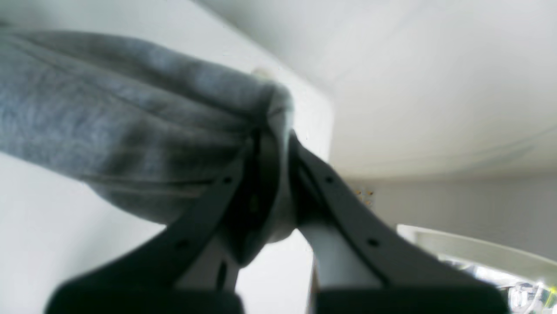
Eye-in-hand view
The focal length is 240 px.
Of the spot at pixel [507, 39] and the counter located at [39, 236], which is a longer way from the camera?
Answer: The spot at pixel [507, 39] is further away.
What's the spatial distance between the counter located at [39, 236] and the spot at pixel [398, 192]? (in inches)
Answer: I get 59.2 in.
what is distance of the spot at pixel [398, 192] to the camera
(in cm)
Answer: The depth is 140.6 cm.
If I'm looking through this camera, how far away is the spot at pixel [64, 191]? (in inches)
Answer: It's 11.4 in away.
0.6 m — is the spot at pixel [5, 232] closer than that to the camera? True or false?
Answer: true
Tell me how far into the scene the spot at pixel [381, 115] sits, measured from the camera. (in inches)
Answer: Maybe 31.4 in.
